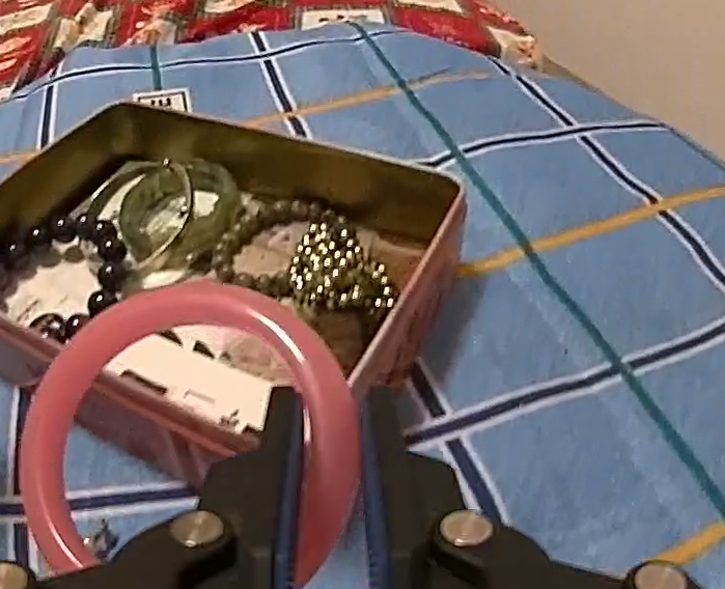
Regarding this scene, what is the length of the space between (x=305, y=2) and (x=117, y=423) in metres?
0.472

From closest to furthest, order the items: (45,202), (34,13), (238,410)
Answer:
(238,410) < (45,202) < (34,13)

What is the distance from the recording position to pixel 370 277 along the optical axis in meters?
0.247

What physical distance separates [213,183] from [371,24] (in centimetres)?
22.4

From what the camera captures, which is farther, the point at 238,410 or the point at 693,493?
the point at 238,410

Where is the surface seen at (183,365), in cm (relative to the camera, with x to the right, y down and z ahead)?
(-7.2, 2.9, 24.8)

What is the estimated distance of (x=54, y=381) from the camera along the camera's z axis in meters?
0.134

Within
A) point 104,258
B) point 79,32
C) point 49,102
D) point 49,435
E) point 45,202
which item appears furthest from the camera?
point 79,32

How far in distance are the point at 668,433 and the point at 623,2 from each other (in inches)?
55.16

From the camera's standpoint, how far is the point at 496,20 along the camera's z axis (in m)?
0.643

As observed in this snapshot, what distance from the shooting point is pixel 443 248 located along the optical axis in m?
0.244

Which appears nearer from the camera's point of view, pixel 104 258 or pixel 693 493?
pixel 693 493

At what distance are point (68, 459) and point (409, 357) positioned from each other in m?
0.134

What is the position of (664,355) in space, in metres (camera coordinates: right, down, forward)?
(0.125, 0.027, 0.243)

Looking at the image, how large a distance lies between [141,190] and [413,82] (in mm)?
194

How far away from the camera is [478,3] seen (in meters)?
0.673

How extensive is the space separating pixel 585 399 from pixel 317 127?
0.749 ft

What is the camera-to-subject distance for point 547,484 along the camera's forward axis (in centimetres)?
20.6

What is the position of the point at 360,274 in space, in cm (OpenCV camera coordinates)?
(-0.1, -0.8, 24.5)

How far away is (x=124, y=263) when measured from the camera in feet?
0.887

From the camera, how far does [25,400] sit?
23.2 cm

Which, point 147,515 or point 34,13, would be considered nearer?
point 147,515

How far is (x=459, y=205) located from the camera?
0.251 metres
